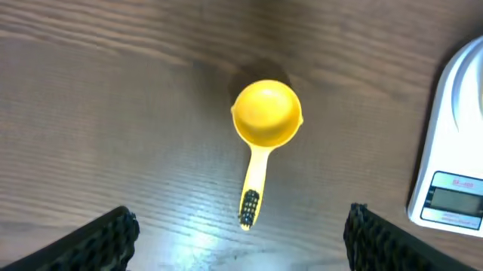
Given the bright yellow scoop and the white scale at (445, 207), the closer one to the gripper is the bright yellow scoop.
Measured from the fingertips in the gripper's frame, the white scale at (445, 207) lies 21.2 cm to the right, 10.7 cm down and 12.5 cm forward.
